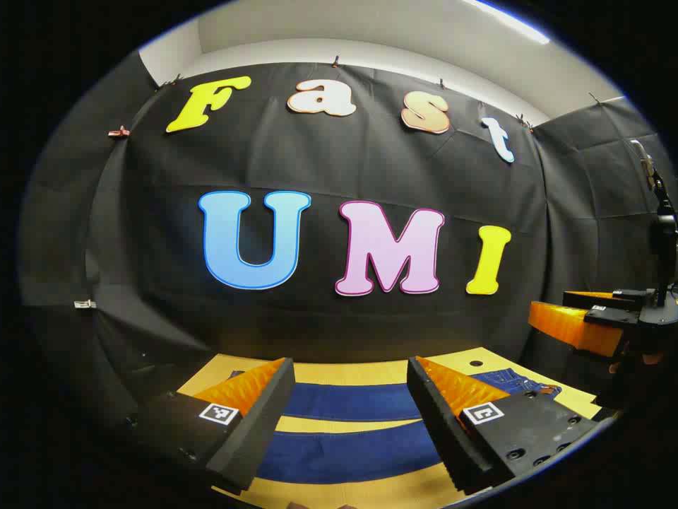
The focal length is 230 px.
Who is nearer to the camera, the spot at column 450, row 118 or the spot at column 188, row 389?
A) the spot at column 450, row 118
B) the spot at column 188, row 389
Answer:
B)
Who is nearer to the camera, the spot at column 513, row 153 or the spot at column 362, row 418?
A) the spot at column 513, row 153
B) the spot at column 362, row 418
Answer:
B)
Who is nearer to the camera, the spot at column 244, row 280 or the spot at column 257, row 354?
A) the spot at column 244, row 280
B) the spot at column 257, row 354
Answer:
A)
Need depth of the spot at column 470, row 295 from the camera.
A) 69.5 cm
B) 113.3 cm
Answer:
A)
What's the 3D distance the spot at column 450, row 118 to the spot at column 257, row 354?
A) 220.2 cm
B) 121.5 cm
Answer:
B)
